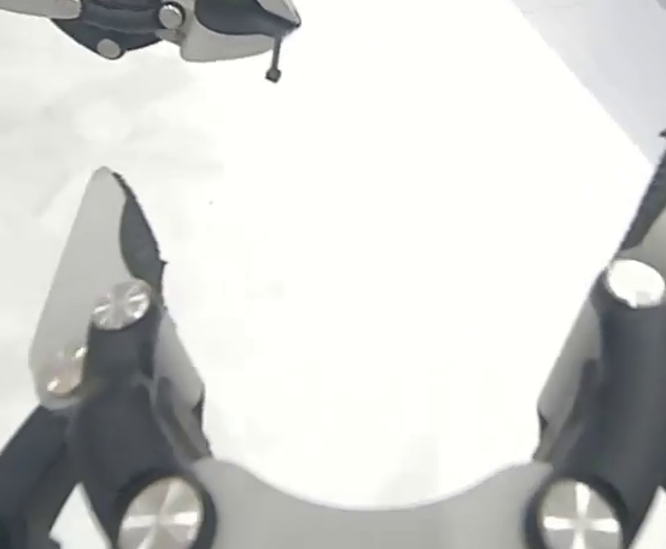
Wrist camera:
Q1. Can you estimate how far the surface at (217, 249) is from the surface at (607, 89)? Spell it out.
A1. One thousand five hundred eighty-five millimetres

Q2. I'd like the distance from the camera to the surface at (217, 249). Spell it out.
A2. Three hundred forty-two millimetres

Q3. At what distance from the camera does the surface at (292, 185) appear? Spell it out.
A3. Three hundred seventy-three millimetres

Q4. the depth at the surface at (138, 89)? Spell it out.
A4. Three hundred seventy-three millimetres

